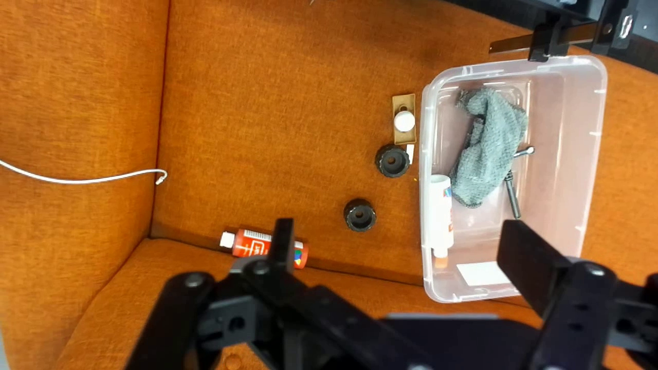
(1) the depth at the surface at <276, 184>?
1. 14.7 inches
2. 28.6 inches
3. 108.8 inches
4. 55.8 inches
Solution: 2
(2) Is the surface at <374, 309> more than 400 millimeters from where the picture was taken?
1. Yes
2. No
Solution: 1
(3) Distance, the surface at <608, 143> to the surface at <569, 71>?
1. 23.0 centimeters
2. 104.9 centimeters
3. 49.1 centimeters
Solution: 1
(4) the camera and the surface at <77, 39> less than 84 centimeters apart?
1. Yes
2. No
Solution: 1
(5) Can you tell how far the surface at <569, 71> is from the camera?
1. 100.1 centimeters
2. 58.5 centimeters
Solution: 2
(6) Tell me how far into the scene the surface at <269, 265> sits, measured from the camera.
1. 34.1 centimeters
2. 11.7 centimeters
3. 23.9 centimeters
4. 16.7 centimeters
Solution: 2
